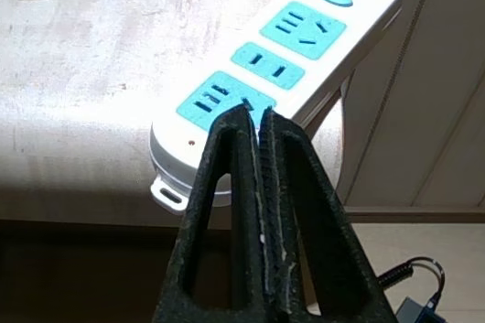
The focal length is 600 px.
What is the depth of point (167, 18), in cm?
33.8
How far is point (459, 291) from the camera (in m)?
1.034
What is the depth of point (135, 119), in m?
0.296
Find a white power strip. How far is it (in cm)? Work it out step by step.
Pixel: (283, 63)
Edge pixels: (230, 38), (305, 124)
Size in pixels = sqrt((305 - 230)^2 + (124 - 38)^2) = 114 px
Actual size ≈ 5.5 cm
Depth = focal length * actual size / size in pixels = 600 * 5.5 / 114 = 28.9 cm
